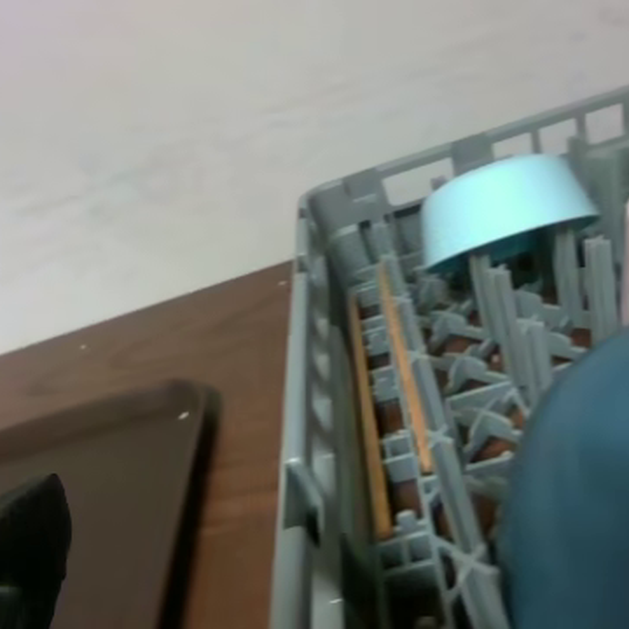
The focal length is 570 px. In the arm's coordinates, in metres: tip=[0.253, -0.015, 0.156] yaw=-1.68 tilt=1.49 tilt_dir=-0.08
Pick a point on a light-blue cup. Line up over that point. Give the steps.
Light-blue cup: pixel (519, 194)
Where the gripper would land: below the picture
Offset right in the picture: about 0.078 m
Offset up in the picture: about 0.251 m
Picture right, in the arm's axes = (cos(yaw), sin(yaw)) = (cos(-1.68), sin(-1.68)) = (-0.109, -0.994)
Picture up, in the arm's axes = (-sin(yaw), cos(yaw)) = (0.994, -0.109)
Move = offset right * picture right + offset up * picture up = 0.078 * (-0.109, -0.994) + 0.251 * (0.994, -0.109) = (0.241, -0.105) m
New position = tip + move = (0.253, -0.015) + (0.241, -0.105) = (0.494, -0.120) m
Length of the move = sqrt(0.241^2 + (-0.105)^2) = 0.263 m
Already lined up (within 0.02 m)? 0.263 >= 0.02, so no
